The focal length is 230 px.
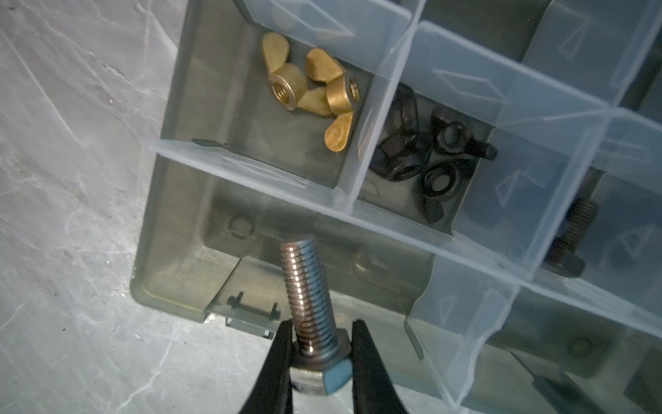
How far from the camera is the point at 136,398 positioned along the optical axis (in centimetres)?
16.9

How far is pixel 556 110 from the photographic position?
0.086 metres

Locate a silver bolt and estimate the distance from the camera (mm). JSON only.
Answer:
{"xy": [307, 297], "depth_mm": 80}

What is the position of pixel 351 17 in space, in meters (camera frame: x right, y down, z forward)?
(0.010, -0.062, 0.083)

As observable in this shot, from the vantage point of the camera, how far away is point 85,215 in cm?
14.4

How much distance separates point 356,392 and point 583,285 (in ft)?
0.490

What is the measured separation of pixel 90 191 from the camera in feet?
0.463

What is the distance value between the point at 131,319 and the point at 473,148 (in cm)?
23.8

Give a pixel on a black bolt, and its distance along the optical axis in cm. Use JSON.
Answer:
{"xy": [573, 233], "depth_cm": 12.7}

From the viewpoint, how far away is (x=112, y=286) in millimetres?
153

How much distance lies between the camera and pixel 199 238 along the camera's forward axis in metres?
0.145

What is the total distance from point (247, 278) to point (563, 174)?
14.7cm

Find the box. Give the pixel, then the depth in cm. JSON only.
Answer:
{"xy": [142, 258], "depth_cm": 9.9}

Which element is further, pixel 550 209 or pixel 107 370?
pixel 107 370

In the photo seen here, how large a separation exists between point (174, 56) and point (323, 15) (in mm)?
91

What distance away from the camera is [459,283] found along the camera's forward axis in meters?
0.118

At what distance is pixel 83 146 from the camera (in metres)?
0.136

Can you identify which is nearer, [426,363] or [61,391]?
[426,363]

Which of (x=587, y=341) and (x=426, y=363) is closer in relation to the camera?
(x=426, y=363)

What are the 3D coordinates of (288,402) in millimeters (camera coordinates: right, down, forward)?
(-9, 49, 61)
